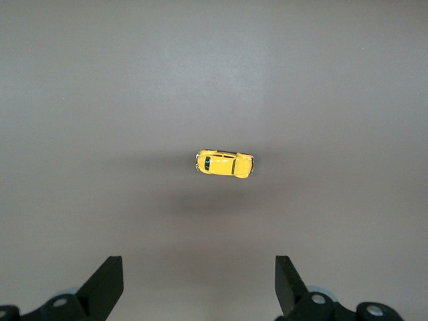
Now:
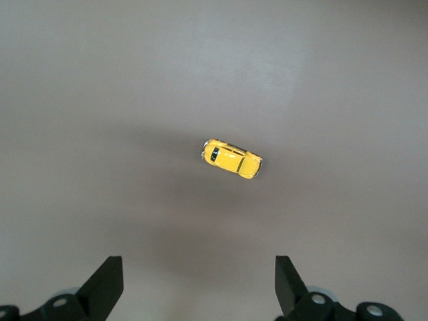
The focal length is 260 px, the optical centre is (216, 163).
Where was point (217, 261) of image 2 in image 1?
[236, 264]
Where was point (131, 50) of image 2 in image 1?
[107, 89]
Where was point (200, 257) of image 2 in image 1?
[220, 264]
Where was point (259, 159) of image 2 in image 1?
[250, 157]
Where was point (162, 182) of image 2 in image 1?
[166, 202]
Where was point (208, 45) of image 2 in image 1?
[175, 66]
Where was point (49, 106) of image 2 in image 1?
[46, 158]
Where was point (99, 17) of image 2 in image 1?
[72, 67]
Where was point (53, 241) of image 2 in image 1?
[78, 283]
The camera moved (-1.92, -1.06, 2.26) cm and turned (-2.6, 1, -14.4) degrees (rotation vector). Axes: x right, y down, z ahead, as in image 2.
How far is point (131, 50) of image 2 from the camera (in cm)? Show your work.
In image 1: (107, 89)
Lens distortion: small
Without the rotation = (107, 89) rotated by (2.6, -1, 14.4) degrees = (124, 50)
Shift in x = 124 − 131 = -7 px, too small to triangulate
Estimated depth ≈ 45.0 cm
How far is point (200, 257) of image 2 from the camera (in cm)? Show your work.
In image 1: (220, 264)
Lens distortion: small
Without the rotation = (220, 264) rotated by (2.6, -1, 14.4) degrees = (192, 248)
Shift in y = 248 − 257 = -9 px, too small to triangulate
Estimated depth ≈ 54.8 cm
